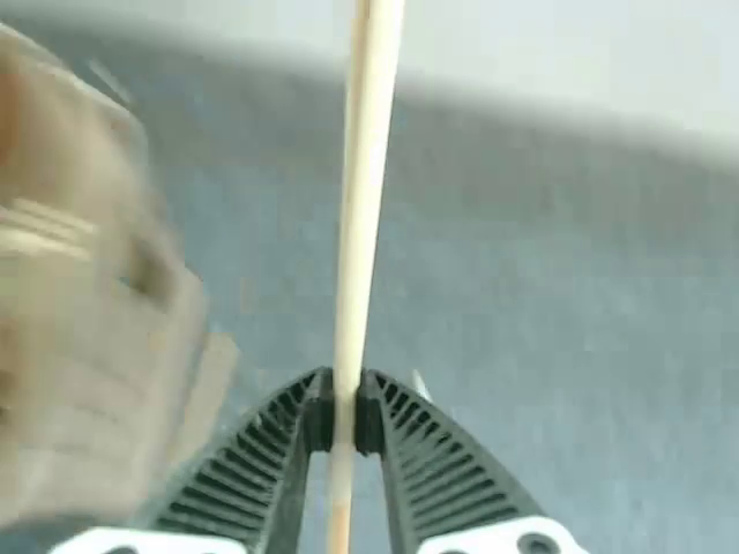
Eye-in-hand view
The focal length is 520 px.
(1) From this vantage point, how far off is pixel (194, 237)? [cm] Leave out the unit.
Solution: 34.0
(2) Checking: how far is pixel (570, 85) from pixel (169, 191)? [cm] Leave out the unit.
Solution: 30.5
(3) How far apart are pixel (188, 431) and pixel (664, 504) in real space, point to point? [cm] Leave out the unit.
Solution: 29.2
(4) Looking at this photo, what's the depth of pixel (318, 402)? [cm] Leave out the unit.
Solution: 11.5
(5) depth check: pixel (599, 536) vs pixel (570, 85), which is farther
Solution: pixel (570, 85)
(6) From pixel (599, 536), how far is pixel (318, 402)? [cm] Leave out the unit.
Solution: 27.5
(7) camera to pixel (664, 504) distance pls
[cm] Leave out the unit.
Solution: 32.4
